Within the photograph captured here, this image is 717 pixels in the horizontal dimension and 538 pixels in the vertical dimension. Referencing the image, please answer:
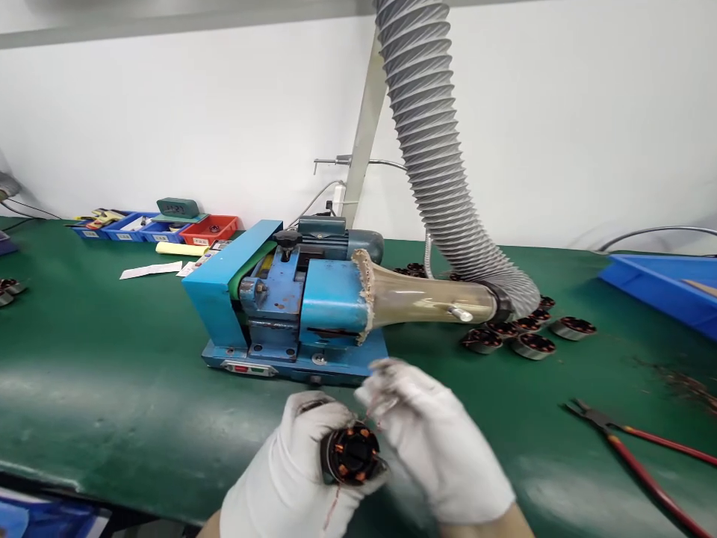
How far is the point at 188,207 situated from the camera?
2.191 ft

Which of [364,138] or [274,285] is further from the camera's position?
[364,138]

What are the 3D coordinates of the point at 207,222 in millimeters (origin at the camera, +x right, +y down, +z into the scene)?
(-541, -228, 733)

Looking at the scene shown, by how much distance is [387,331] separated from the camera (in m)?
0.528

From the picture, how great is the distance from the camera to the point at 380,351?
38.2 centimetres

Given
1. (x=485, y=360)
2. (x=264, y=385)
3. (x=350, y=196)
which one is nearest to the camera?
(x=264, y=385)

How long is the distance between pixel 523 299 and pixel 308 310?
27.6 cm

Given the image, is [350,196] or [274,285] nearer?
[274,285]

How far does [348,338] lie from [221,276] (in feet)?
0.611

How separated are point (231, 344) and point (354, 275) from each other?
227 millimetres

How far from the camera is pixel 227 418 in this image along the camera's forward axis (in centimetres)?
28.3

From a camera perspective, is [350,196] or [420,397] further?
[350,196]

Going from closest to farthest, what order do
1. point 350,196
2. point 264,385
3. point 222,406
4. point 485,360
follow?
point 222,406 → point 264,385 → point 485,360 → point 350,196

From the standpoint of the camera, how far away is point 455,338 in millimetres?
549

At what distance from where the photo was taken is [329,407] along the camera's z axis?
0.178m

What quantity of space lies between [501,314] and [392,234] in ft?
2.186

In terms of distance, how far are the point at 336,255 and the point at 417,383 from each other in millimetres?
313

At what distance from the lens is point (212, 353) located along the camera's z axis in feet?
0.992

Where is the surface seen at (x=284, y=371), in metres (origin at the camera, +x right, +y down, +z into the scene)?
(-0.106, 0.201, 0.331)

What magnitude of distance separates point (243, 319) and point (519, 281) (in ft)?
1.251

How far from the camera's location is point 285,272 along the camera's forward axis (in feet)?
1.058

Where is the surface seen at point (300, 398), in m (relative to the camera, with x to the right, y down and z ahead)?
(-0.045, 0.135, 0.182)

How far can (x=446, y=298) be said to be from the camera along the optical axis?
1.134 ft
